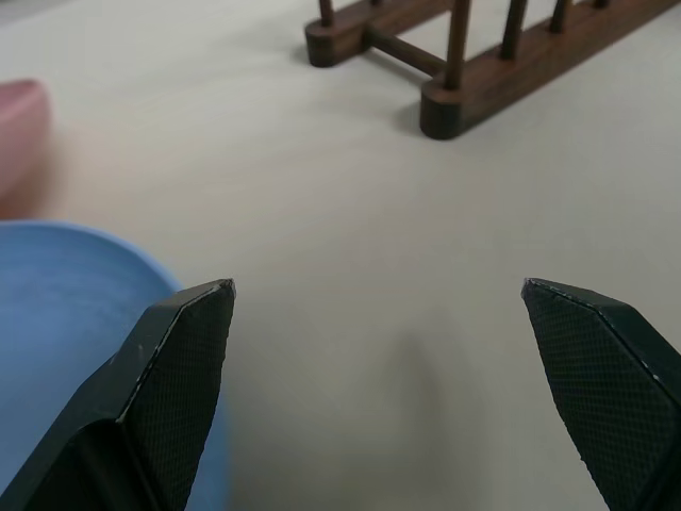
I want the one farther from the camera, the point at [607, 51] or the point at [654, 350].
the point at [607, 51]
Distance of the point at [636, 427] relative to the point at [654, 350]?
0.012 meters
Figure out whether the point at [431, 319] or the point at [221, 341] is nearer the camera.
the point at [221, 341]
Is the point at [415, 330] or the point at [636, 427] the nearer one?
the point at [636, 427]
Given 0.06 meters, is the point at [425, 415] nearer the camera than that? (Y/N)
N
